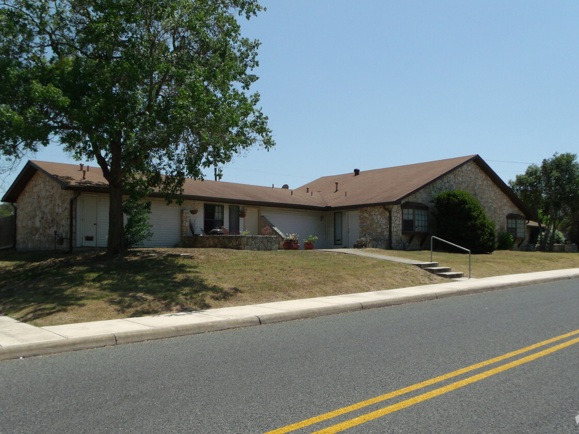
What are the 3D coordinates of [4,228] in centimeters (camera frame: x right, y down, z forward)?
(-1450, 56, 2551)

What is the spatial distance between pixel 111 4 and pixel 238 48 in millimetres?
4256

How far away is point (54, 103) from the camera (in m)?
12.8

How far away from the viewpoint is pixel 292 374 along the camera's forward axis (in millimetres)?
5961

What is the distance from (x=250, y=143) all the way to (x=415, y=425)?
12.5 meters

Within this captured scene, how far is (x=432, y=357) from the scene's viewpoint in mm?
6687

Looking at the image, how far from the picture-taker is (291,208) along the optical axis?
27765 mm

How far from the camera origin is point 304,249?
2634 cm

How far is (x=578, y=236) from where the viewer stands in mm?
38485

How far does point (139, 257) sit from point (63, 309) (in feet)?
19.9

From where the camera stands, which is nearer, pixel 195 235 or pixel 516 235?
pixel 195 235

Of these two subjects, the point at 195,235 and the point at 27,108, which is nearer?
the point at 27,108

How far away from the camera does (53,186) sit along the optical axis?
21381mm

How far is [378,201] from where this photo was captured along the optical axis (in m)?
25.6

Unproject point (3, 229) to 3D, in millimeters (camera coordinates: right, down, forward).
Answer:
(-14618, 645, 25625)

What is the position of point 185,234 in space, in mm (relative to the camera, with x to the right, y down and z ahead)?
(-4827, 825, 23276)

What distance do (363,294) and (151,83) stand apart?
8.51 metres

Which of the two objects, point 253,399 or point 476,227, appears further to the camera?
point 476,227

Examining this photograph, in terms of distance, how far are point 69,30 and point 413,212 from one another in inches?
709

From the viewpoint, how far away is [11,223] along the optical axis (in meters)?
25.0

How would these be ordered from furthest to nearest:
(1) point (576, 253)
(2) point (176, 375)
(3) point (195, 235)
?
(1) point (576, 253) > (3) point (195, 235) > (2) point (176, 375)

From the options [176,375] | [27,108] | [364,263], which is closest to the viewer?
[176,375]

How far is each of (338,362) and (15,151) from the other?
1266cm
